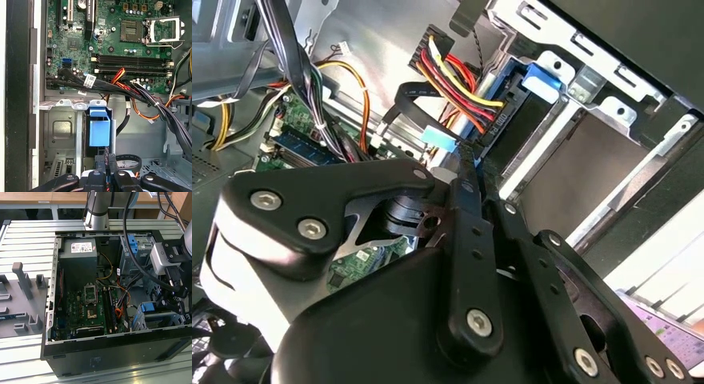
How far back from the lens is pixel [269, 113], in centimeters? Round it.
about 31 centimetres
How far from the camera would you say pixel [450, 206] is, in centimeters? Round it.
about 11 centimetres
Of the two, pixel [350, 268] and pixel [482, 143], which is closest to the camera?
pixel [482, 143]
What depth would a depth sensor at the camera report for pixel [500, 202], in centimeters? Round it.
about 13 centimetres
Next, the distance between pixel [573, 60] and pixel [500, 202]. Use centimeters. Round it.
about 7 centimetres
